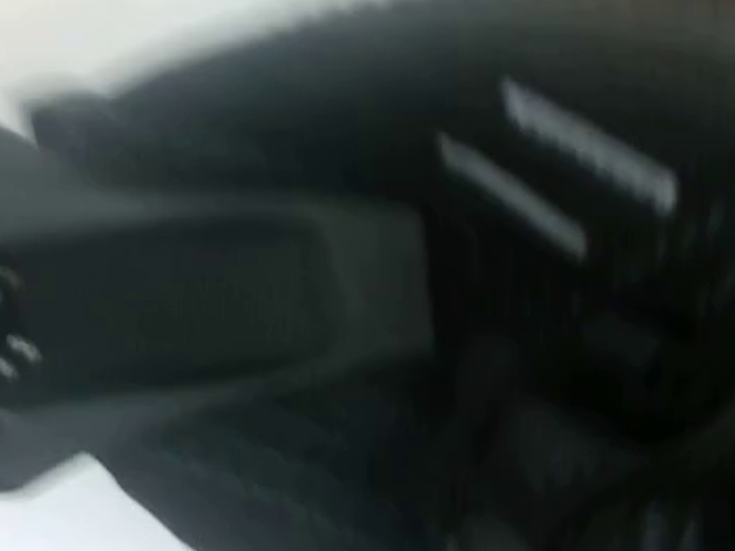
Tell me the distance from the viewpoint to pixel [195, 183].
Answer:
0.209 meters
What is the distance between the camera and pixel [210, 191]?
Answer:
0.207 meters
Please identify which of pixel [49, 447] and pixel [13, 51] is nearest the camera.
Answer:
Pixel [49, 447]
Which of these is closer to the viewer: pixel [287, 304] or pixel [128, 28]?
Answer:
Pixel [287, 304]
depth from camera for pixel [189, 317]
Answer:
0.201 meters
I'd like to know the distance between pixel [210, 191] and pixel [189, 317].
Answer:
0.022 meters
